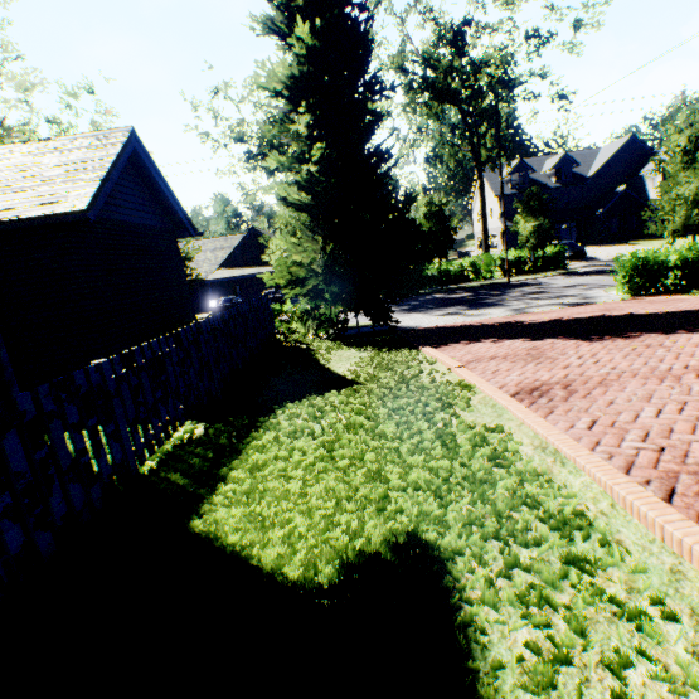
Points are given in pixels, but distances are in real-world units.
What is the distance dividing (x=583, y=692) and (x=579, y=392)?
4.12 m

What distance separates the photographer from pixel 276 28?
42.5 ft

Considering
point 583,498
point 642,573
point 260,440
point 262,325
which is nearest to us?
point 642,573

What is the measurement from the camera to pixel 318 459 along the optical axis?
164 inches

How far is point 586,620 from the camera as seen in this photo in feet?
7.01

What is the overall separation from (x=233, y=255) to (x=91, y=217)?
35634 mm

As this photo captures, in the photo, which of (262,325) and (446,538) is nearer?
(446,538)

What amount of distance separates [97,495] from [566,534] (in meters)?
3.86

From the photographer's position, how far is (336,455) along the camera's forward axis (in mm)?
4266

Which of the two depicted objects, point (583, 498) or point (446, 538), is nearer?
point (446, 538)

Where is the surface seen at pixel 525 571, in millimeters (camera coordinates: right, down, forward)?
(1079, 1348, 2439)

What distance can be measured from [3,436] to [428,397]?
4564 millimetres

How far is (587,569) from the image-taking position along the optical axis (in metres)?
2.35

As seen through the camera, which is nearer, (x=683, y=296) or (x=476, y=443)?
(x=476, y=443)

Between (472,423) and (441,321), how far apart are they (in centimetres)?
1351

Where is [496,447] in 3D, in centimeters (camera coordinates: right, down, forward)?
(150, 99, 404)

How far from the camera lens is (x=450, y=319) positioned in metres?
18.1

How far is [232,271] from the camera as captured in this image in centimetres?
4020

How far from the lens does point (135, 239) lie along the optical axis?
1072 cm

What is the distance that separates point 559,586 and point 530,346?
687cm

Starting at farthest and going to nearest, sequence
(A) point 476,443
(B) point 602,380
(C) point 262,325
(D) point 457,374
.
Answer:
(C) point 262,325 → (D) point 457,374 → (B) point 602,380 → (A) point 476,443

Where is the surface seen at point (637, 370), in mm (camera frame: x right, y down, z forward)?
(4205, 312, 5709)

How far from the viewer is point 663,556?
2515mm
